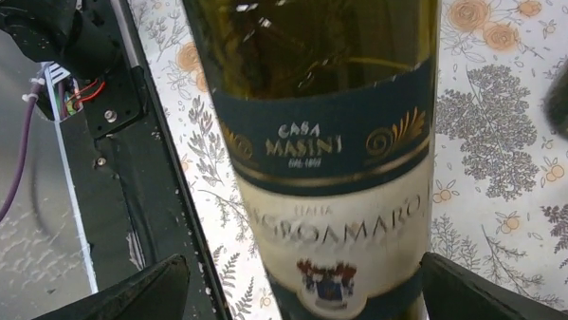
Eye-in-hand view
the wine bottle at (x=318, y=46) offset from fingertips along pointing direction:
1 centimetre
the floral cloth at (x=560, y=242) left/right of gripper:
Right
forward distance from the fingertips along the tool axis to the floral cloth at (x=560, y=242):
12 centimetres
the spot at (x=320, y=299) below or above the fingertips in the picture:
Below
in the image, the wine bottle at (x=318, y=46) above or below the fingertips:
Above
